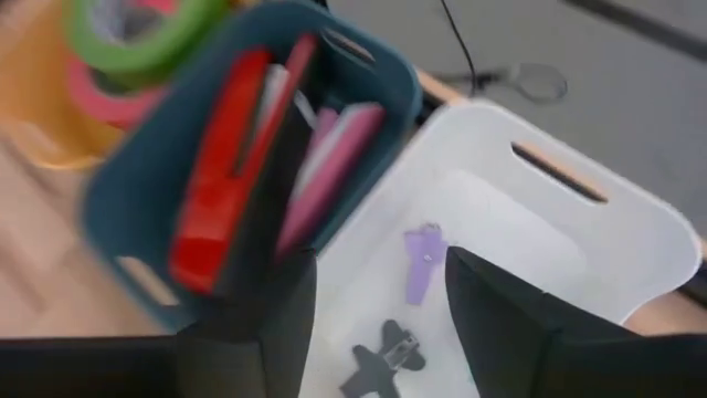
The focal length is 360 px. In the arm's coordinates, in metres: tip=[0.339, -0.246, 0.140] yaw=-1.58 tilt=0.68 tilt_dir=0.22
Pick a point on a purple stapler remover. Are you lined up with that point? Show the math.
Purple stapler remover: pixel (423, 261)
Where the gripper would land if lowered straight down: (404, 290)
Gap right in the image ≈ 0.014 m
Gap up in the image ≈ 0.019 m
Image right, in the arm's axes = (cos(yaw), sin(yaw)) = (cos(-1.58), sin(-1.58)) = (-0.009, -1.000)
Image up, in the arm's axes = (-sin(yaw), cos(yaw)) = (1.000, -0.009)
Move = gap right × image right + gap up × image up = 0.014 × (-0.009, -1.000) + 0.019 × (1.000, -0.009) = (0.019, -0.014) m
New position = tip + move = (0.339, -0.246) + (0.019, -0.014) = (0.358, -0.260) m
Length of the move = √(0.019² + (-0.014)²) = 0.024 m
Lined up (within 0.02 m)? 0.024 ≥ 0.02, so no
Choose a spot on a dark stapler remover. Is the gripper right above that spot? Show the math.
Dark stapler remover: pixel (387, 354)
Where the gripper would land if lowered straight down: (404, 290)
Gap right in the image ≈ -0.014 m
Gap up in the image ≈ -0.041 m
Image right, in the arm's axes = (cos(yaw), sin(yaw)) = (cos(-1.58), sin(-1.58)) = (-0.009, -1.000)
Image up, in the arm's axes = (-sin(yaw), cos(yaw)) = (1.000, -0.009)
Move = gap right × image right + gap up × image up = -0.014 × (-0.009, -1.000) + (-0.041) × (1.000, -0.009) = (-0.041, 0.014) m
New position = tip + move = (0.339, -0.246) + (-0.041, 0.014) = (0.298, -0.232) m
Length of the move = √((-0.041)² + 0.014²) = 0.043 m
Lined up (within 0.02 m)? 0.043 ≥ 0.02, so no
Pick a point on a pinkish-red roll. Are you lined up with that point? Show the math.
Pinkish-red roll: pixel (105, 97)
Where the gripper would land if lowered straight down: (404, 290)
Gap right in the image ≈ -0.219 m
Gap up in the image ≈ 0.143 m
Image right, in the arm's axes = (cos(yaw), sin(yaw)) = (cos(-1.58), sin(-1.58)) = (-0.009, -1.000)
Image up, in the arm's axes = (-sin(yaw), cos(yaw)) = (1.000, -0.009)
Move = gap right × image right + gap up × image up = -0.219 × (-0.009, -1.000) + 0.143 × (1.000, -0.009) = (0.145, 0.218) m
New position = tip + move = (0.339, -0.246) + (0.145, 0.218) = (0.484, -0.028) m
Length of the move = √(0.145² + 0.218²) = 0.262 m
Lined up (within 0.02 m)? 0.262 ≥ 0.02, so no
